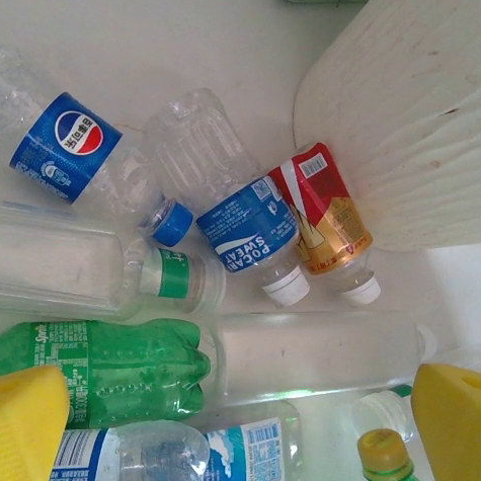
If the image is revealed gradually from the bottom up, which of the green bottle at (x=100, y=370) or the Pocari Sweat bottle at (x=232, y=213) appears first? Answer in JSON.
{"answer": "the green bottle"}
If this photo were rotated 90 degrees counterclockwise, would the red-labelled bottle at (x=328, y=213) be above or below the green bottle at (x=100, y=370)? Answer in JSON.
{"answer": "above"}
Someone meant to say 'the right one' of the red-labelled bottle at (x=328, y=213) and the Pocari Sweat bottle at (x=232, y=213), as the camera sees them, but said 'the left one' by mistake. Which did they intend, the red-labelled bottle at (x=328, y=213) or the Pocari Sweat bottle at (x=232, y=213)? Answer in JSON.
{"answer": "the red-labelled bottle"}
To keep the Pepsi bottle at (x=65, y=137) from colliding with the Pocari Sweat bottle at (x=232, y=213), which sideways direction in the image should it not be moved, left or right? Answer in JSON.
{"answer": "right"}
